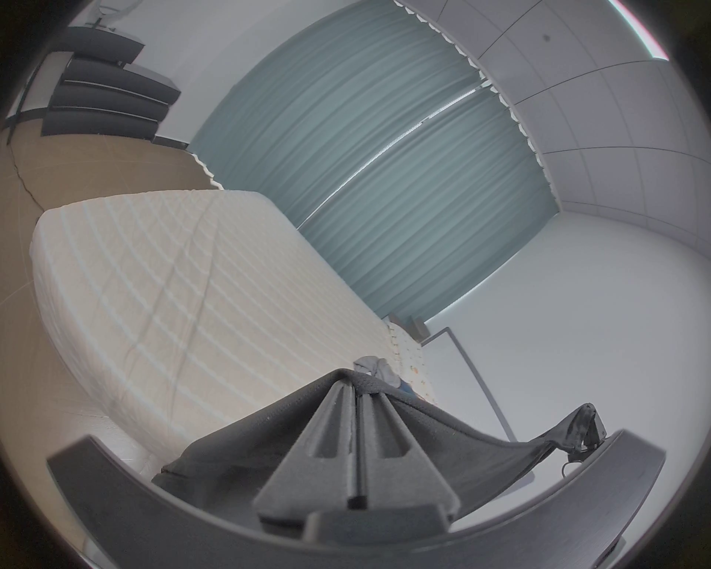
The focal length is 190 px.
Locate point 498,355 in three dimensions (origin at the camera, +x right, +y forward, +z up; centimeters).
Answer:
(108.2, 119.0, -54.0)

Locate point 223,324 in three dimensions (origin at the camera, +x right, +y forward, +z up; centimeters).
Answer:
(-37.1, 47.3, -11.3)

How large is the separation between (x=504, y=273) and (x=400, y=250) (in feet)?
3.87

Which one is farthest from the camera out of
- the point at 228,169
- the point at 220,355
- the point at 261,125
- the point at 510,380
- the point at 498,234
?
the point at 498,234

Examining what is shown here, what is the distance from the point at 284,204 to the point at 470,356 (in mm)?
2129

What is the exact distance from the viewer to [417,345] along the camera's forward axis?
1.79 m

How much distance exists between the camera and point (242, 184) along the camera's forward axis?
161.2 centimetres

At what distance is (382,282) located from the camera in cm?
197.2

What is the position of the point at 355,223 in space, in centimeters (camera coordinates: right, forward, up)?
(0.4, 175.4, 56.6)

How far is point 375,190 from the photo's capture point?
1.63 metres

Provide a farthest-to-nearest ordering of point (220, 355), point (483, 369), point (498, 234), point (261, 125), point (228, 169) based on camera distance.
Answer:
point (498, 234) > point (228, 169) > point (261, 125) > point (483, 369) > point (220, 355)

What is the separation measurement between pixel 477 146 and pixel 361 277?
176.9cm

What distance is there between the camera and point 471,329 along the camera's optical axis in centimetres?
157.1

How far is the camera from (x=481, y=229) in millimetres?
1720

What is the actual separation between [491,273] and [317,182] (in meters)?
2.06

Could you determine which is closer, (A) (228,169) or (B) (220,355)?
(B) (220,355)

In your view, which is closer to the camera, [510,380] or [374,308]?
[510,380]

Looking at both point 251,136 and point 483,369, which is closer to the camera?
point 483,369

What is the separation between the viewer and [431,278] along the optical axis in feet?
6.38

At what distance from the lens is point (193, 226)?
56.0 centimetres

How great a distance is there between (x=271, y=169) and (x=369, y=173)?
3.024 ft

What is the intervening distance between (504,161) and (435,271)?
1.40 m

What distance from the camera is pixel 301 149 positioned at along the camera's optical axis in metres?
1.50
